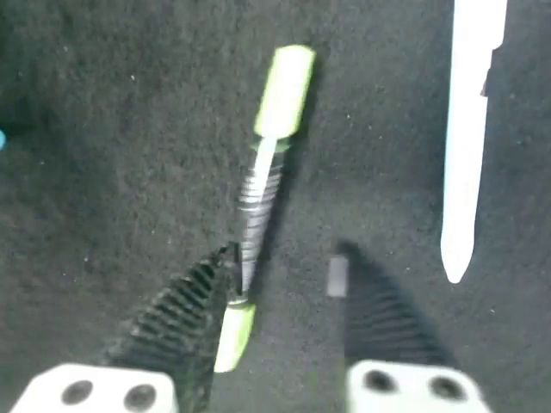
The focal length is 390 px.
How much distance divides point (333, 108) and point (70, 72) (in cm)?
9.0

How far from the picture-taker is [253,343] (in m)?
0.18

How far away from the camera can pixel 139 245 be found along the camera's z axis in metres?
0.16

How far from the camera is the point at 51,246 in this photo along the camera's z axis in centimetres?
16.2

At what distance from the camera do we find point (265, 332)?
178 mm

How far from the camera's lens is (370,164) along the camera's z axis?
140 millimetres

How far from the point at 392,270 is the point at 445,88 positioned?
0.240 ft

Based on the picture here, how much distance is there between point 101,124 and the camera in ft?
0.46

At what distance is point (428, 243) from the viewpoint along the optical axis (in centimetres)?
15.3

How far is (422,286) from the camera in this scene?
0.16 m

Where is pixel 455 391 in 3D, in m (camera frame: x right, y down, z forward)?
(0.033, 0.035, 0.074)

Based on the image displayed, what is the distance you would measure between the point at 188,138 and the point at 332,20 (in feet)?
0.20

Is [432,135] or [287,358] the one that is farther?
[287,358]

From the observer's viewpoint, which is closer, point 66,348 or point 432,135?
point 432,135

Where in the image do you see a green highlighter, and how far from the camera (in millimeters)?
[268,155], 135 millimeters

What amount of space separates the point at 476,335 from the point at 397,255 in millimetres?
58

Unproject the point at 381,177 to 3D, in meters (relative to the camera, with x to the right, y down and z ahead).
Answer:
(0.037, -0.011, 0.142)

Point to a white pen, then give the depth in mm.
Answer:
[467, 129], 131 mm
